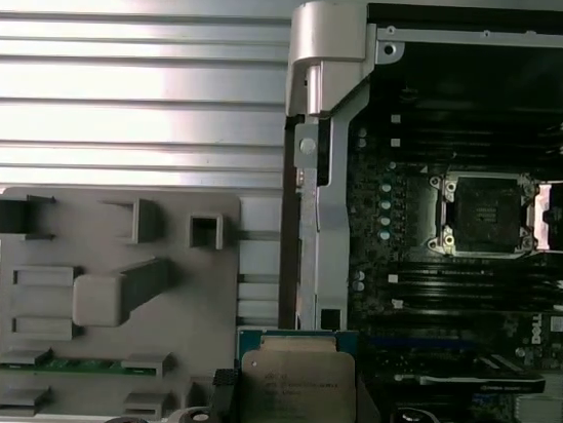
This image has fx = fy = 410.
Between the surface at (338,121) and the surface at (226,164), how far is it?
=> 17.5 centimeters
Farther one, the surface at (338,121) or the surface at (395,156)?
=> the surface at (395,156)
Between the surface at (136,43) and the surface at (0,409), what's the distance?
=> 34.7 centimeters
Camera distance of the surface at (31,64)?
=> 37.8 centimeters
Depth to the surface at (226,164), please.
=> 38.0 centimeters
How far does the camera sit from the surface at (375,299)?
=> 35.7 centimeters
